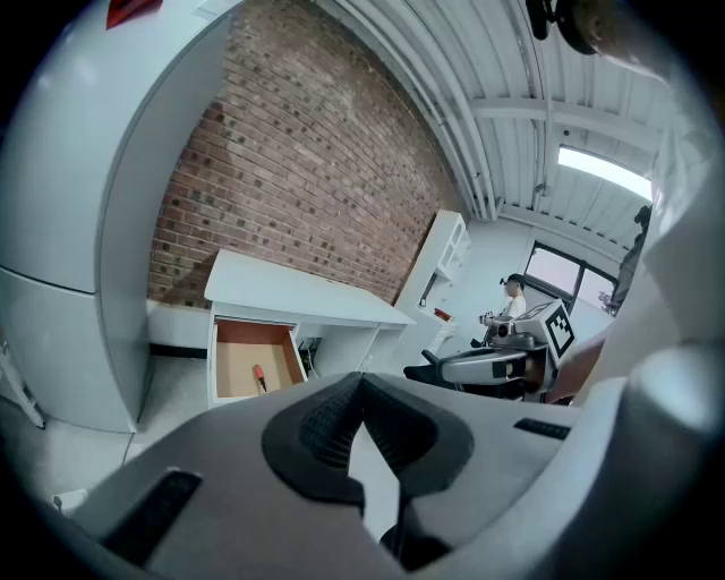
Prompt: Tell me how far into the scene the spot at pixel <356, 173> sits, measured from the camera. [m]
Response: It's 1.111 m away.

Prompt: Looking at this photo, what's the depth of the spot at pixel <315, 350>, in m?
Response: Approximately 1.409 m.

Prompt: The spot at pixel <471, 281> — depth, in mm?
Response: About 2602 mm from the camera.

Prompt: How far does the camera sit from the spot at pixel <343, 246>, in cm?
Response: I'd estimate 132.1 cm.

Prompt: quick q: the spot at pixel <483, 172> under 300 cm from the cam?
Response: Yes.

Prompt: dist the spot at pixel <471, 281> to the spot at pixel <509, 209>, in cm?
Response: The distance is about 152.5 cm.

